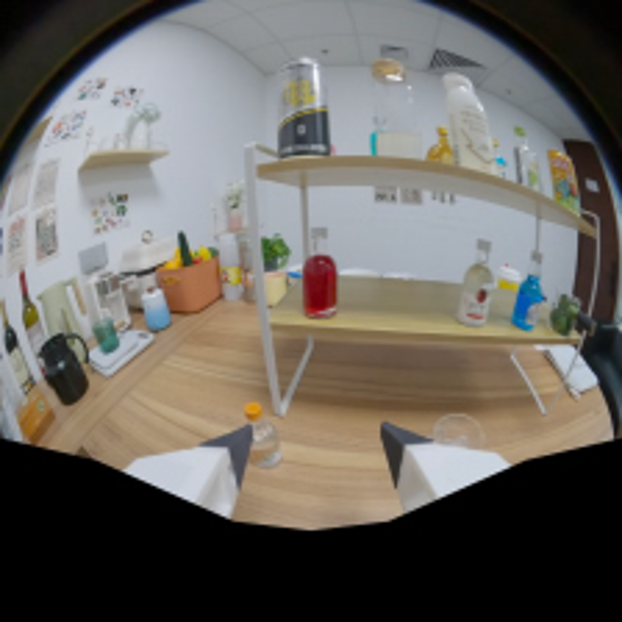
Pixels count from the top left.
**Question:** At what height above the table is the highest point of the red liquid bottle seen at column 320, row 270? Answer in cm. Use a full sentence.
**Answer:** Measured up from the table, the highest point of the red liquid bottle seen at column 320, row 270 is at 25.1 cm.

